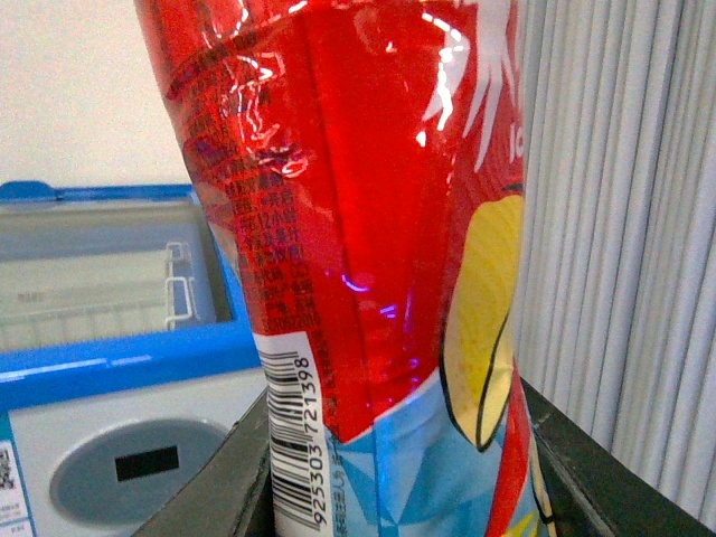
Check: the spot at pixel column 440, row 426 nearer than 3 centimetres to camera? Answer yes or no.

No.

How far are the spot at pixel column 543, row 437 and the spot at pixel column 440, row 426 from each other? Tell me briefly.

About 2.1 centimetres apart.

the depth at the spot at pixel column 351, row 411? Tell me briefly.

6.3 centimetres or so.

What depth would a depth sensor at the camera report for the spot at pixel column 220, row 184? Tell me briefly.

Maybe 6.5 centimetres.

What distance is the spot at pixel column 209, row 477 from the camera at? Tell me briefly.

Maybe 6.5 centimetres.

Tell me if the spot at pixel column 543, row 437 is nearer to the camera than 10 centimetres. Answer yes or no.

Yes.

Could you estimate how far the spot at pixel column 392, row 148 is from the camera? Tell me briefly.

I'd say 6.0 centimetres.

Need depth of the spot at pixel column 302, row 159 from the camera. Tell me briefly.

6.0 centimetres from the camera.

